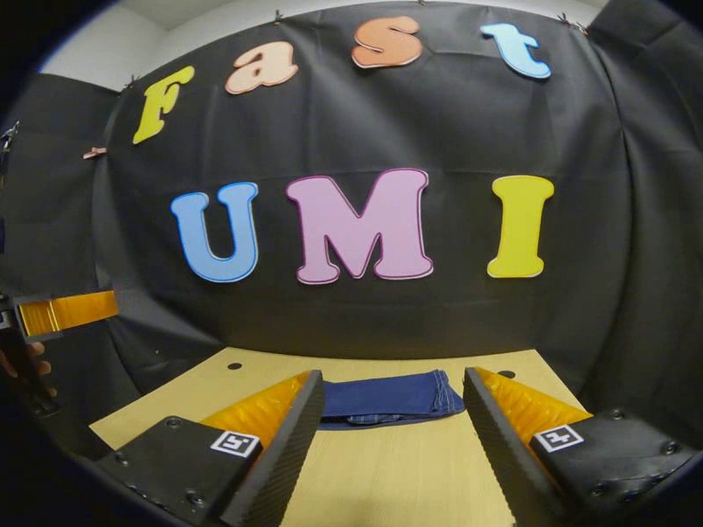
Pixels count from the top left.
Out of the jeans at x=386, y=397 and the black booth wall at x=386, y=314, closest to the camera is the jeans.
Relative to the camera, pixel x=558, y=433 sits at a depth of 6 cm.
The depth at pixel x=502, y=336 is 74 cm.
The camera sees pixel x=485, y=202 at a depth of 65 cm.
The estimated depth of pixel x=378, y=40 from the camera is 56 cm.
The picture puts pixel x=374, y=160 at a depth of 67 cm.
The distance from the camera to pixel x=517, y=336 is 73 cm.
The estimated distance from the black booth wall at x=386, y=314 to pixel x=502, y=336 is 37 cm.
